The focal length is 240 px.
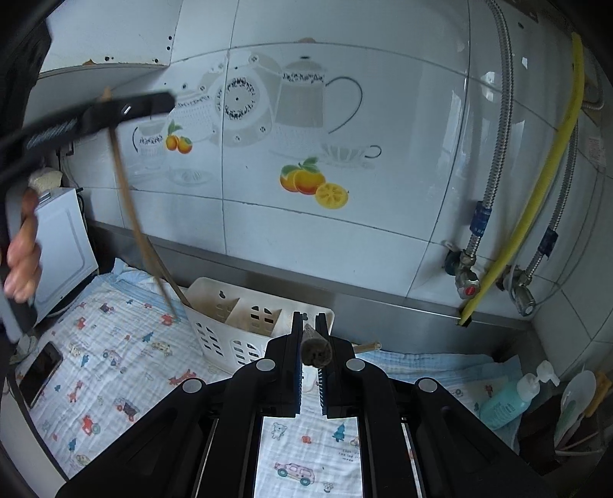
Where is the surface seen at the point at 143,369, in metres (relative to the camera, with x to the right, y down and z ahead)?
(-0.281, 0.190, 0.306)

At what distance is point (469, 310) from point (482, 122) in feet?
0.995

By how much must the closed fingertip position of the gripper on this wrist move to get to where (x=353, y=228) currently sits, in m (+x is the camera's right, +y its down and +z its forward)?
(0.069, -0.084, 0.208)

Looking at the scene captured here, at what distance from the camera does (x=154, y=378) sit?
0.299 meters

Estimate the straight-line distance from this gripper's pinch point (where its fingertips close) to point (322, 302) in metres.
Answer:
0.266

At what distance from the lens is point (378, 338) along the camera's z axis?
404 mm

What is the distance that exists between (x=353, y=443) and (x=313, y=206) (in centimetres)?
35.6

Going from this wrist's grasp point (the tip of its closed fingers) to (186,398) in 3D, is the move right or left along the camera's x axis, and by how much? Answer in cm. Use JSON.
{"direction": "left", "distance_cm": 3.5}

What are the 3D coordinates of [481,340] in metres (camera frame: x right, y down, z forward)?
(0.347, 0.158, 0.353)

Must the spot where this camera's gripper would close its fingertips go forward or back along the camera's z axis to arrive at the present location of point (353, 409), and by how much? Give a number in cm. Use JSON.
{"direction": "back", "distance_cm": 6.7}

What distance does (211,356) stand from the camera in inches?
13.27

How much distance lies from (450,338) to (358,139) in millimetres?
376

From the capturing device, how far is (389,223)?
0.320m

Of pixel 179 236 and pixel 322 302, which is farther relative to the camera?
pixel 179 236

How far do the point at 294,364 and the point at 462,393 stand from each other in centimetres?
43.9

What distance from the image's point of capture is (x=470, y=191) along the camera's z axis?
260 millimetres

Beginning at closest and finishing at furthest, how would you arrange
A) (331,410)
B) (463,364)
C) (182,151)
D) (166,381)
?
1. (331,410)
2. (166,381)
3. (182,151)
4. (463,364)

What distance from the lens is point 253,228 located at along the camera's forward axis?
1.251 feet

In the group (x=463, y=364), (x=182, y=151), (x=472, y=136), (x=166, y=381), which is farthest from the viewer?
(x=463, y=364)

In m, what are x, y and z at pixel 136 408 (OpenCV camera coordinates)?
(-0.267, 0.234, 0.245)

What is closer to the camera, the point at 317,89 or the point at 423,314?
the point at 317,89

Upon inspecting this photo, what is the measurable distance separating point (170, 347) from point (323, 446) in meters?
0.309

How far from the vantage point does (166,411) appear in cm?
4.7

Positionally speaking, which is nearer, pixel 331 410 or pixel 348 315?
pixel 331 410

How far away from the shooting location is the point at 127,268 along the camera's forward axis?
1.576 ft

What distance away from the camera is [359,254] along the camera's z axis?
358 mm

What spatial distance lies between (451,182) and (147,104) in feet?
1.116
